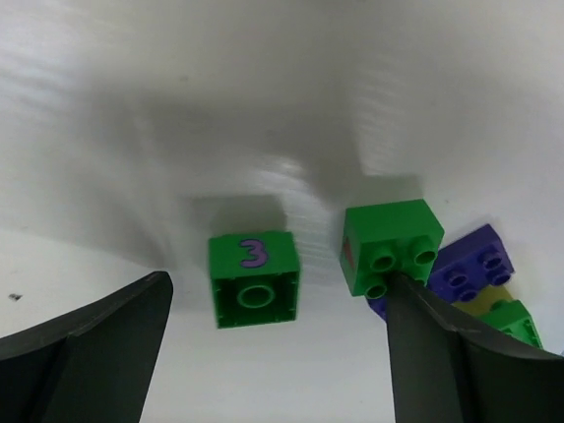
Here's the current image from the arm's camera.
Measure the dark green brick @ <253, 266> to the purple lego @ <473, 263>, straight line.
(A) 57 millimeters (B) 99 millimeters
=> B
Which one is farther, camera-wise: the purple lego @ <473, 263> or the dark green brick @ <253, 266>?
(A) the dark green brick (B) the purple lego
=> B
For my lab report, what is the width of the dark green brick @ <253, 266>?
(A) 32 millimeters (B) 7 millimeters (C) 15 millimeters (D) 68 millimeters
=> A
